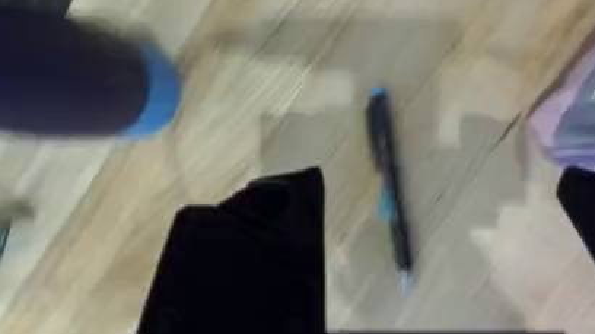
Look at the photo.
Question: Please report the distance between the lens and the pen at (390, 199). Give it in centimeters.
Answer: 37.5cm.

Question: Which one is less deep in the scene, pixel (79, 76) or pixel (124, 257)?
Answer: Pixel (79, 76).

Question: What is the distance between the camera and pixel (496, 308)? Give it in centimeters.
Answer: 37.9cm.

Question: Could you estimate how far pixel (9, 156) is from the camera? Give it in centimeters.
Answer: 41.2cm.

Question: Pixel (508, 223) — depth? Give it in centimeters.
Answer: 37.4cm.

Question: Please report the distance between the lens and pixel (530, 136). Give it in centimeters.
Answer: 36.8cm.

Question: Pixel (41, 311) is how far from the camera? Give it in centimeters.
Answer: 41.7cm.

